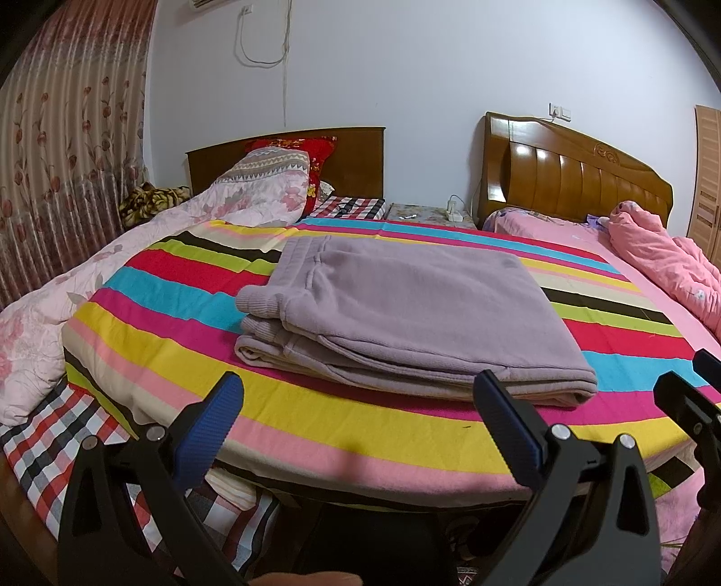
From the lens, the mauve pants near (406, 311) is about 22.7 cm away.
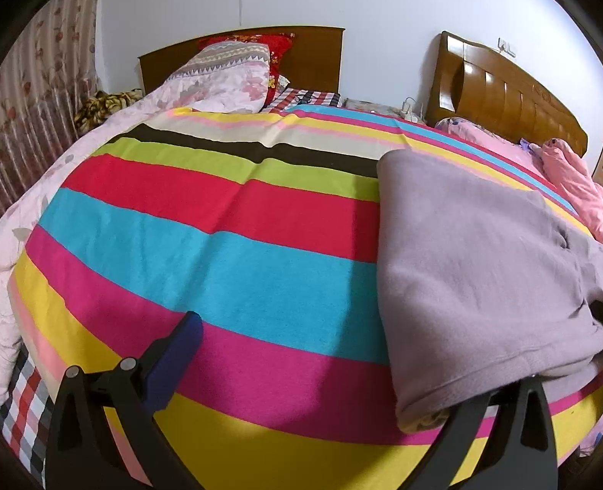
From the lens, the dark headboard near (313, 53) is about 107.5 cm away.
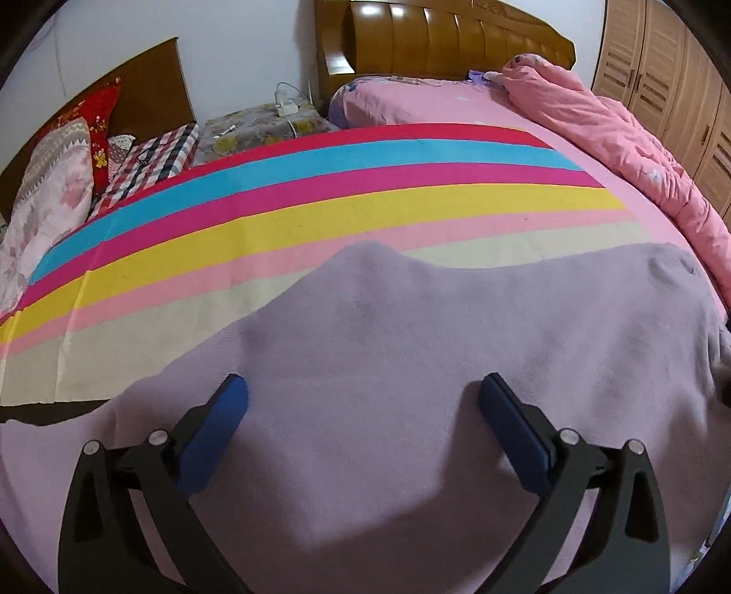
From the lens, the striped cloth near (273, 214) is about 18.9 cm away.
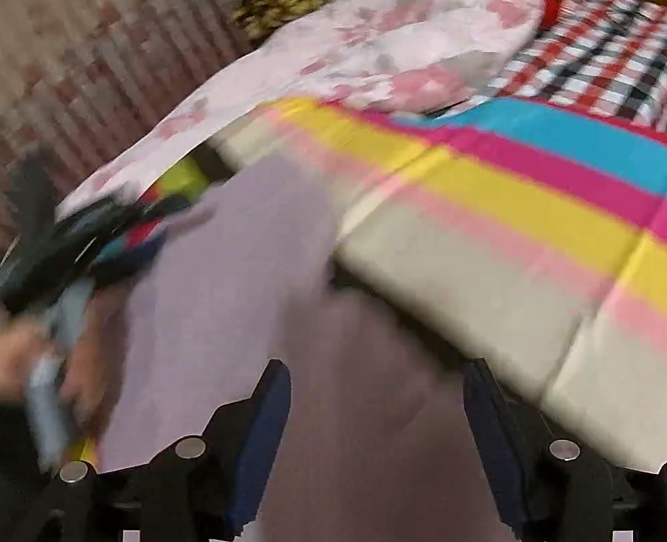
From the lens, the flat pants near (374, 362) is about 22.2 cm away.
